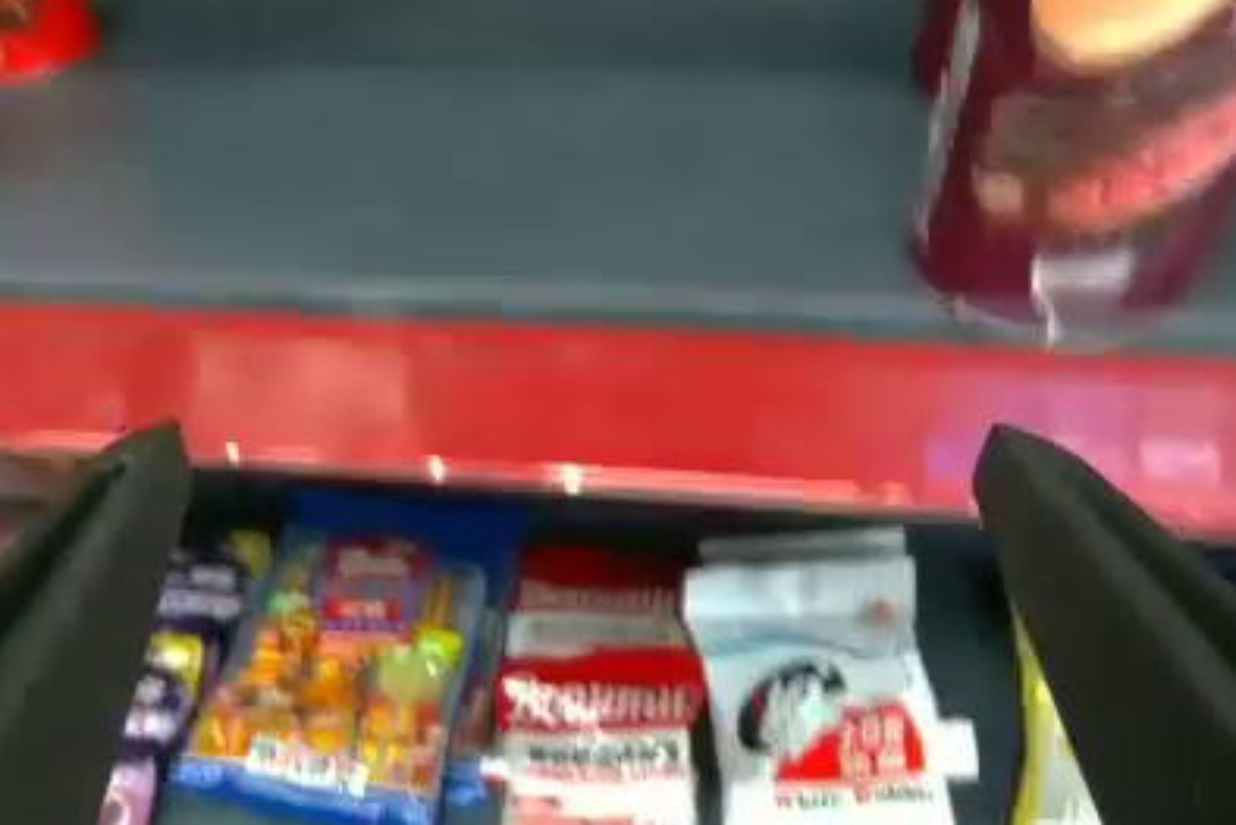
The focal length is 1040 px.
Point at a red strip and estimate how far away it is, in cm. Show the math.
Position in the image: (538, 396)
Edges: (550, 486), (558, 326)
Apparent size = sqrt((558 - 550)^2 + (486 - 326)^2) = 160 px
Real size ≈ 4.0 cm
Distance from the camera = focal length * real size / apparent size = 1040 * 4.0 / 160 = 26.0 cm
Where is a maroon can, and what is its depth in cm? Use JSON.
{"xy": [1099, 117], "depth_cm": 20.4}
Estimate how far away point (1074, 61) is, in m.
0.201
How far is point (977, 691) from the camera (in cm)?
64.1
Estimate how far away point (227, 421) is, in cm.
27.5
